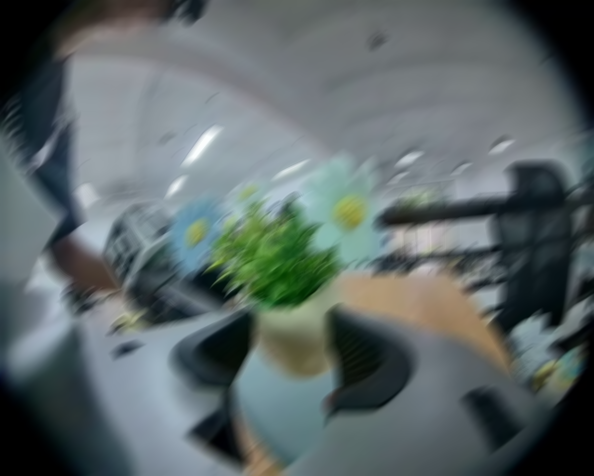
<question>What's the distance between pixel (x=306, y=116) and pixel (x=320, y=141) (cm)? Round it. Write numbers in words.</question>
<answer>Sixty-six centimetres</answer>
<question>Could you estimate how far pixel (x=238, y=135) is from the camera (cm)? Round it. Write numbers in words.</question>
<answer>Three hundred ten centimetres</answer>
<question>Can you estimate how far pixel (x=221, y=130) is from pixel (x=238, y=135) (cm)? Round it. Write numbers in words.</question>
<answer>Fifty-one centimetres</answer>
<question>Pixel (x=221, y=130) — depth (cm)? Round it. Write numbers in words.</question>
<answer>Two hundred sixty-eight centimetres</answer>
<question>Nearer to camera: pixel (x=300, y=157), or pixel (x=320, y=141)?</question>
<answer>Pixel (x=320, y=141)</answer>
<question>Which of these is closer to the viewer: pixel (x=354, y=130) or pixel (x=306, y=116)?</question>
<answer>Pixel (x=306, y=116)</answer>
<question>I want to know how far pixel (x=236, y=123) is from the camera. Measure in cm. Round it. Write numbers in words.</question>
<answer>Two hundred sixty-one centimetres</answer>
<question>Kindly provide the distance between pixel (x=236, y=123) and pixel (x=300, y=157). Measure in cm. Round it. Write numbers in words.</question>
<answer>Two hundred ninety-four centimetres</answer>
